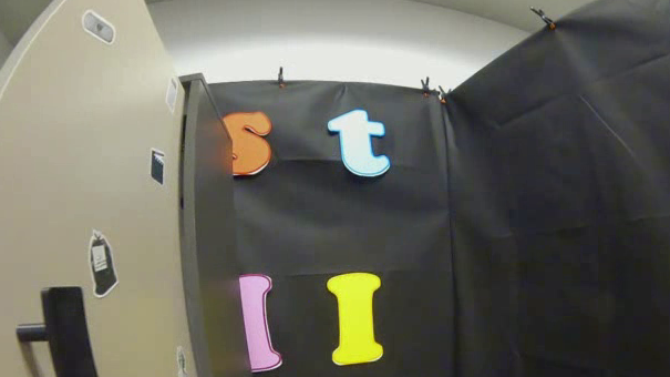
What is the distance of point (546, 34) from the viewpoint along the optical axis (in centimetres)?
71.7

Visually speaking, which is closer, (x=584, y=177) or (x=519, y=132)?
(x=584, y=177)

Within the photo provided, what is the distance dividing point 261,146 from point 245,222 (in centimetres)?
25.9

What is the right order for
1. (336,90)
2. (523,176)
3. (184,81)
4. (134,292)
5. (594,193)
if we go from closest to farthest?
1. (134,292)
2. (184,81)
3. (594,193)
4. (523,176)
5. (336,90)

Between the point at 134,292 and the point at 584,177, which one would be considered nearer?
the point at 134,292

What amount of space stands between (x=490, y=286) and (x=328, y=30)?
49.60 inches

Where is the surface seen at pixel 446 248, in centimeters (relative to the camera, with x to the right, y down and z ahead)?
(34.6, 20.1, 104.6)

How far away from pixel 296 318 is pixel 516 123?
2.759 ft

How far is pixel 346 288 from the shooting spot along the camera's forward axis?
956 millimetres

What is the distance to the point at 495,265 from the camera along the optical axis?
858 mm

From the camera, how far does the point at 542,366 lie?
613mm

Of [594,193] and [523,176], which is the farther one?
[523,176]

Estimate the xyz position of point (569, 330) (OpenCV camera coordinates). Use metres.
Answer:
(0.498, 0.305, 0.571)

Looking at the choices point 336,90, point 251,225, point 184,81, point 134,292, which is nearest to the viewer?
point 134,292

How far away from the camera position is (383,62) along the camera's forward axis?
4.359 feet

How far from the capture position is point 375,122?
115.9 centimetres

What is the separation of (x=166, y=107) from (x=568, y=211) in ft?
2.48

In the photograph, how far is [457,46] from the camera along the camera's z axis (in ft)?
5.00

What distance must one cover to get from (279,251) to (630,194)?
86.0cm

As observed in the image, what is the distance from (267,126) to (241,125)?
77 millimetres

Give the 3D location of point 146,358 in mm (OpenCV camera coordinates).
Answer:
(-162, 148, 234)

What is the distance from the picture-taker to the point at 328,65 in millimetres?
1266

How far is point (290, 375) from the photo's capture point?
0.84 metres
